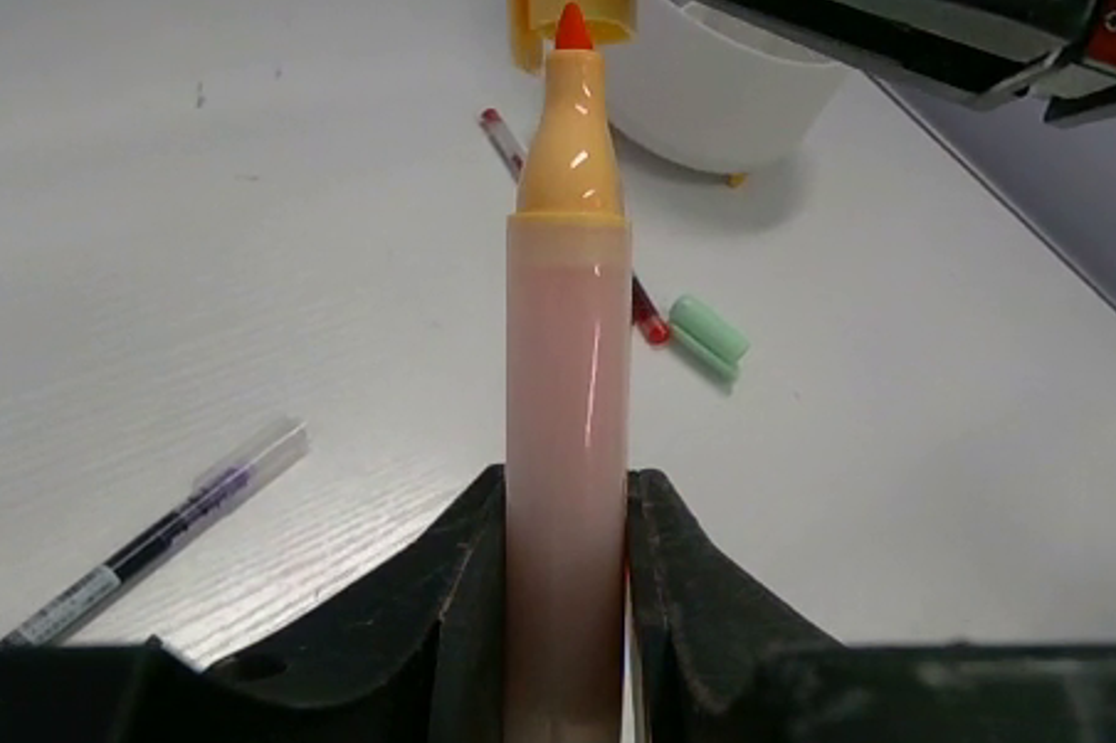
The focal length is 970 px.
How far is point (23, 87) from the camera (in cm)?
40.5
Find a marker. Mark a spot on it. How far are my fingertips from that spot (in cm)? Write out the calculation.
Where the fingertips would meet: at (573, 484), depth ≈ 14.9 cm
Marker: at (569, 243), depth ≈ 11.2 cm
Forward = object depth − fingertip depth = 11.2 − 14.9 = -3.7 cm
Right of the fingertips ≈ 0.1 cm
Down from the fingertips ≈ -3.2 cm
Distance = √(forward² + right² + down²) = √((-3.7)² + 0.1² + (-3.2)²) = 4.9 cm
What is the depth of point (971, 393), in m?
0.52
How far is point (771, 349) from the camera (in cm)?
48.2
